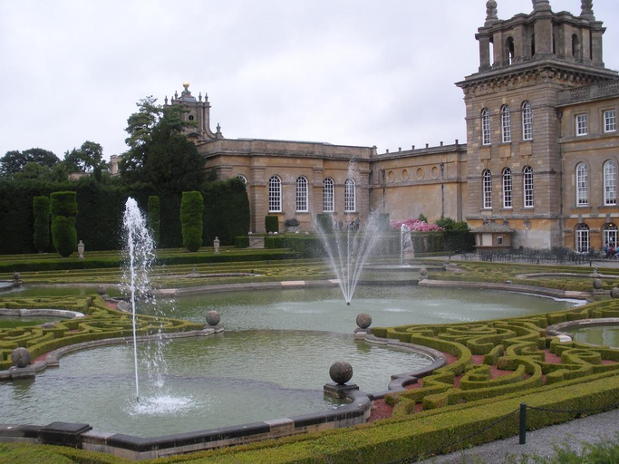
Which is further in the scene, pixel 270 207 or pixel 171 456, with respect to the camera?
pixel 270 207

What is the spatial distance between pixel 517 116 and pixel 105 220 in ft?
79.3

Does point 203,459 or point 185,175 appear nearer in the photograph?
point 203,459

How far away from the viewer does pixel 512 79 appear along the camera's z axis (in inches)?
1480

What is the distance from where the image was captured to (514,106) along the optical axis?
37808 mm

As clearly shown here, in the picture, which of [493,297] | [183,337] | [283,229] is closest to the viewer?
[183,337]

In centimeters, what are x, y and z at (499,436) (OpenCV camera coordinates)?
(214, 230, 767)

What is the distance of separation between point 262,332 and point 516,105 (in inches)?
1077

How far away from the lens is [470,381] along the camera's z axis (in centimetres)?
932

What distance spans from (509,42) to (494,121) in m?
4.86

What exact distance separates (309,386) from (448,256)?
26544 mm

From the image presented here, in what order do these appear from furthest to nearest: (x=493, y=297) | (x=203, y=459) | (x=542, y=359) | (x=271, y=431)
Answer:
(x=493, y=297) > (x=542, y=359) > (x=271, y=431) > (x=203, y=459)

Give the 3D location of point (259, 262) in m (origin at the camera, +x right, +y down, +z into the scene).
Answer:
(-2.39, 1.46, 32.67)

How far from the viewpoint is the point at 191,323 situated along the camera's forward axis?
1527 cm

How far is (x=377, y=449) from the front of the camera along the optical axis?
6.77 m

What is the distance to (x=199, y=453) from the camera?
22.1 ft

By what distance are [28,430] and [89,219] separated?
32967 millimetres

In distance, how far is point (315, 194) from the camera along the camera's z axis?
4934 cm

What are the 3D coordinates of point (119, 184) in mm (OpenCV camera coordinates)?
(-13126, -3281, 47079)

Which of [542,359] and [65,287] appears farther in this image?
[65,287]

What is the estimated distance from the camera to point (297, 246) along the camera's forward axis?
35536 mm

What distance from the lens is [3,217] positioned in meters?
36.3

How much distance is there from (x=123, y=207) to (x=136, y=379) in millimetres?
31253
